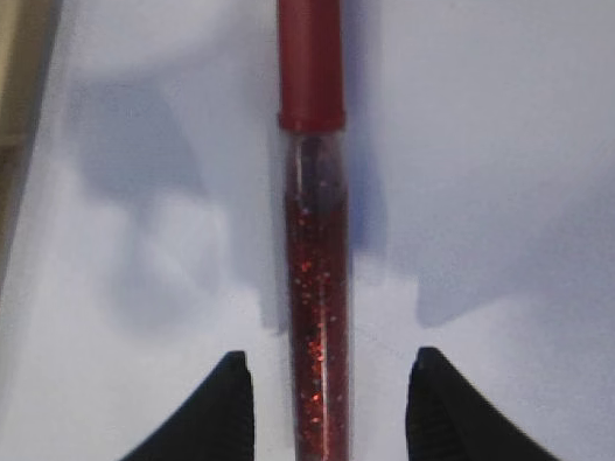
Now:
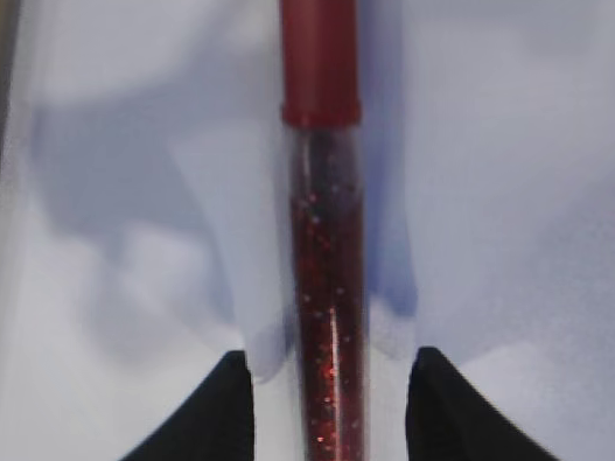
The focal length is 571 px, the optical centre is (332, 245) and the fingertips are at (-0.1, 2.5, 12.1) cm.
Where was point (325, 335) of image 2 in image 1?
[314, 315]
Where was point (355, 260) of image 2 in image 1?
[340, 247]
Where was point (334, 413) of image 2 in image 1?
[321, 387]
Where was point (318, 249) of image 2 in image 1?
[307, 236]
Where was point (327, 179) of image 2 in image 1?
[316, 176]
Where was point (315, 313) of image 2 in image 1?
[305, 295]
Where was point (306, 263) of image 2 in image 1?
[297, 249]
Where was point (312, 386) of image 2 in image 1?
[301, 363]
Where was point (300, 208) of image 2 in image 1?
[292, 201]
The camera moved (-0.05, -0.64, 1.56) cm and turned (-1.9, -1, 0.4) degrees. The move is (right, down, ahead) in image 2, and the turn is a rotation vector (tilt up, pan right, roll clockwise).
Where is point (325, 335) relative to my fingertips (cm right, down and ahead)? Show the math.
Match in image 1: (314, 315)
Lens distortion: small
With the camera's turn undone = (314, 315) rotated by (1.9, 1, -0.4) degrees = (324, 296)
Parallax in y = 296 - 335 = -39 px
Pixels from centre = 296 - 245 = 51 px
Depth = (focal length * move down - pixels from centre * move ahead) / parallax = (571 * (-0.64) - 51 * 1.56) / (-39) = (-365.44 - 79.56) / (-39) = -445 / (-39) = 11.4 cm
Right of the camera = (x - centre x) * depth / focal length = (325 - 332) * 11.4 / 571 = -0.1 cm
Down from the camera = (y - centre y) * depth / focal length = (335 - 245) * 11.4 / 571 = 1.8 cm
From the fingertips = (right, down, depth) - fingertips = (-0.1, 1.8, 11.4) - (-0.1, 2.5, 12.1) = (0.0, -0.7, -0.7) cm
Would the fingertips close on that exact spot? yes
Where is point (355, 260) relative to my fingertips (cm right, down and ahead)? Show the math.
Match in image 1: (340, 247)
Lens distortion: small
With the camera's turn undone = (340, 247) rotated by (1.9, 1, -0.4) degrees = (350, 228)
Parallax in y = 228 - 260 = -32 px
Pixels from centre = 228 - 245 = -17 px
Depth = (focal length * move down - pixels from centre * move ahead) / parallax = (571 * (-0.64) - (-17) * 1.56) / (-32) = (-365.44 - (-26.52)) / (-32) = -338.92 / (-32) = 10.6 cm
Right of the camera = (x - centre x) * depth / focal length = (355 - 332) * 10.6 / 571 = 0.4 cm
Down from the camera = (y - centre y) * depth / focal length = (260 - 245) * 10.6 / 571 = 0.3 cm
From the fingertips = (right, down, depth) - fingertips = (0.4, 0.3, 10.6) - (-0.1, 2.5, 12.1) = (0.5, -2.2, -1.5) cm
Would the fingertips close on that exact spot? no
